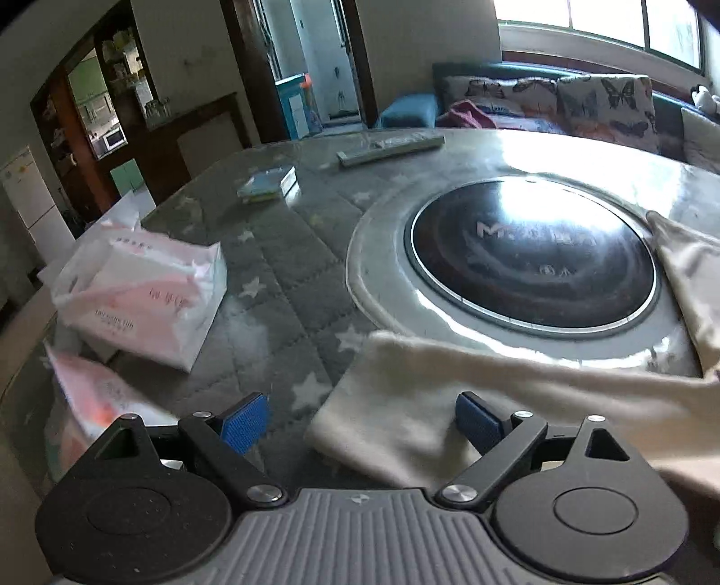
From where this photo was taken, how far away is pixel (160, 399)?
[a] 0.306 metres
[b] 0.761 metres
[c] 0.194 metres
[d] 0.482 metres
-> [c]
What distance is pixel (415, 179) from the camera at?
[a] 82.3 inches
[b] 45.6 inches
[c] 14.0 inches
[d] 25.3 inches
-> [c]
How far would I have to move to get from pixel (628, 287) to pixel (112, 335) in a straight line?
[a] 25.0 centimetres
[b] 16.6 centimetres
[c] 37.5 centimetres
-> [c]
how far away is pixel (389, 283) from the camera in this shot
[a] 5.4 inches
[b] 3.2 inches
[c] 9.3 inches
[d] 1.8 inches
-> [c]
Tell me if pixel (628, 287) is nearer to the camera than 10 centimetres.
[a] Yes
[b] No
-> [b]
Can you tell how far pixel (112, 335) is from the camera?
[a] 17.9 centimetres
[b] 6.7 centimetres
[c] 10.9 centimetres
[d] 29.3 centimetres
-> [a]
